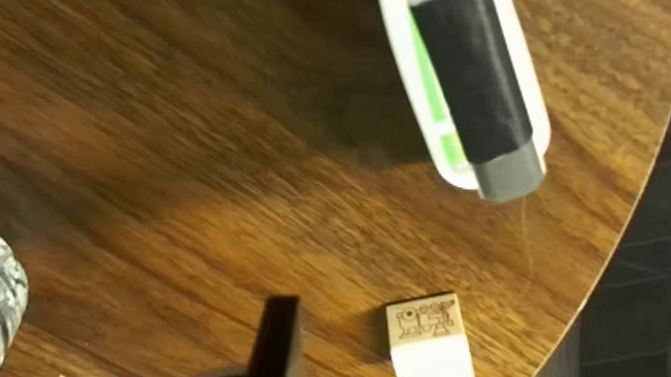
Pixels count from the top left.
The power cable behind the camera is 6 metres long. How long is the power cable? The power cable is 6 metres long.
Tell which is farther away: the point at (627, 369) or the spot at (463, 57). The point at (627, 369)
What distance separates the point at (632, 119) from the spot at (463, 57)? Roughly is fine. 113 mm
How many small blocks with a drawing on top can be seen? Just one
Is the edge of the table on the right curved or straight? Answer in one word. Curved
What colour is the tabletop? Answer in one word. Brown
